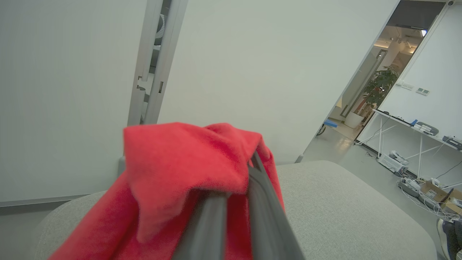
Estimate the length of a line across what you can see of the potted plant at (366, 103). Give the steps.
True size ≈ 147.9 cm
Edge pixels: (351, 127), (391, 67)
Apparent size = sqrt((391 - 351)^2 + (127 - 67)^2) = 72 px
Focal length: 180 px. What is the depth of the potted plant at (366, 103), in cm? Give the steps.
Depth = focal length * true size / apparent size = 180 * 147.9 / 72 = 369.8 cm
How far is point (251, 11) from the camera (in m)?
0.51
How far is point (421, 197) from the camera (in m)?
2.12
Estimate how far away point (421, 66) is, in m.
2.61
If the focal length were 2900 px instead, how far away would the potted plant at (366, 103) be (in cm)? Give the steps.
Depth = focal length * true size / apparent size = 2900 * 147.9 / 72 = 5957.1 cm
